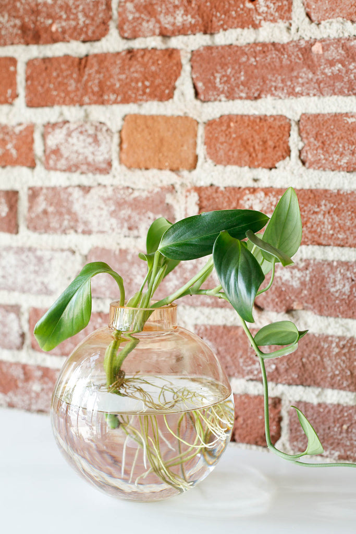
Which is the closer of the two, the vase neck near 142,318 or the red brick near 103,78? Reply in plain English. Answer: The vase neck is closer.
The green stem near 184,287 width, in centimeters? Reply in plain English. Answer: Approximately 0.9 centimetres.
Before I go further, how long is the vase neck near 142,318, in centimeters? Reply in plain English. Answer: About 6.3 centimetres, I think.
